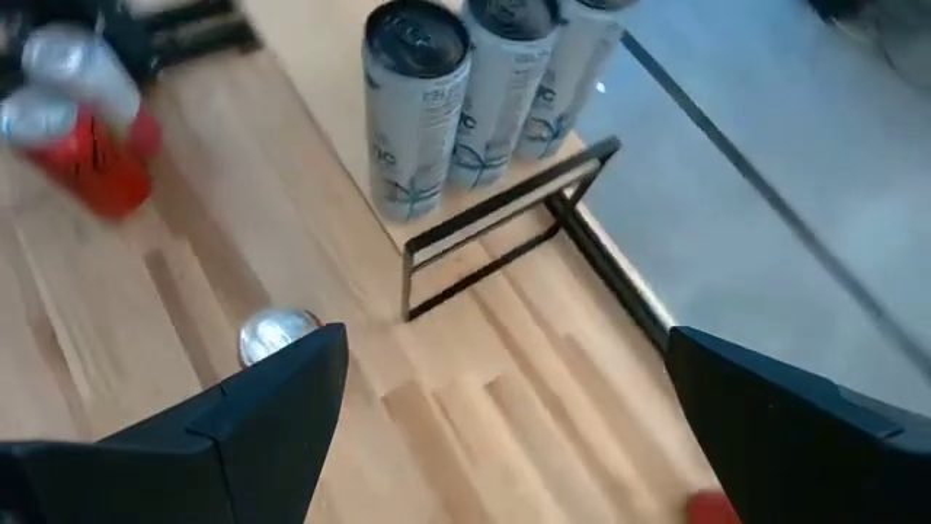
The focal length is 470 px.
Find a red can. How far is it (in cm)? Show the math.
Position in the image: (50, 125)
Edges: (51, 177), (98, 121)
Apparent size = √((98 − 51)² + (177 − 121)²) = 73 px
Actual size ≈ 6.1 cm
Depth = focal length × actual size / apparent size = 470 × 6.1 / 73 = 39.3 cm
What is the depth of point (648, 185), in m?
1.683
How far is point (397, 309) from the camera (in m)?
0.490
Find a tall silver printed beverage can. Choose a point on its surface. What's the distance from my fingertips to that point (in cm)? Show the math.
Where the fingertips would meet: pixel (520, 341), depth ≈ 10.9 cm
Tall silver printed beverage can: pixel (415, 45), depth ≈ 23.4 cm
Forward = object depth − fingertip depth = 23.4 − 10.9 = 12.5 cm
Right of the fingertips ≈ -4.0 cm
Down from the fingertips ≈ -12.6 cm
Straight-line distance = √(forward² + right² + down²) = √(12.5² + (-4.0)² + (-12.6)²) = 18.2 cm
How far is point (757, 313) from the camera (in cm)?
154.7
